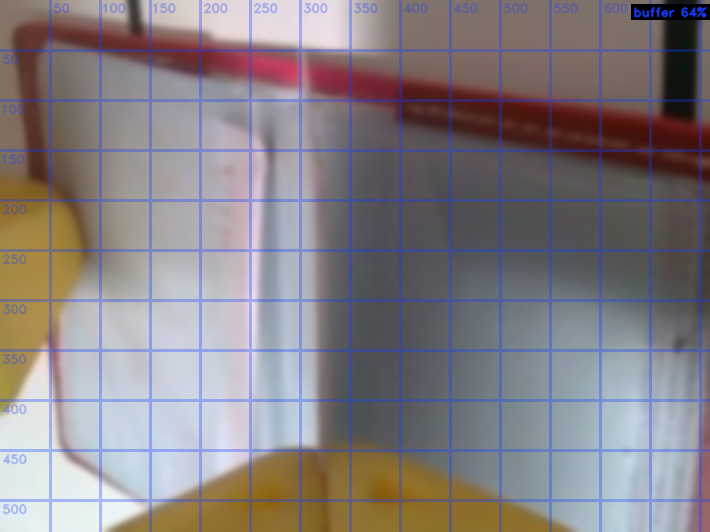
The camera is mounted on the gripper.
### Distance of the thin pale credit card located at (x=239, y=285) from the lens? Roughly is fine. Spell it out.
Sixteen centimetres.

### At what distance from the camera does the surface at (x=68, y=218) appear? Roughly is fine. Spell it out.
Eighteen centimetres.

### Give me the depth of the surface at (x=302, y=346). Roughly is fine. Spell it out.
Fifteen centimetres.

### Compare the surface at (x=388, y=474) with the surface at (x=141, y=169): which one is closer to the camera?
The surface at (x=388, y=474).

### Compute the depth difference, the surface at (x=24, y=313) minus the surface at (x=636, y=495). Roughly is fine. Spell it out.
Five centimetres.

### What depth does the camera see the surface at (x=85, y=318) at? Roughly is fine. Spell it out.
Twenty centimetres.

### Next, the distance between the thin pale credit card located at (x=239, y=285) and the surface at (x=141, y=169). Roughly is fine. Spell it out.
Three centimetres.

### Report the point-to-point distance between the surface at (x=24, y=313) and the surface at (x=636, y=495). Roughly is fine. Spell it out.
Eleven centimetres.

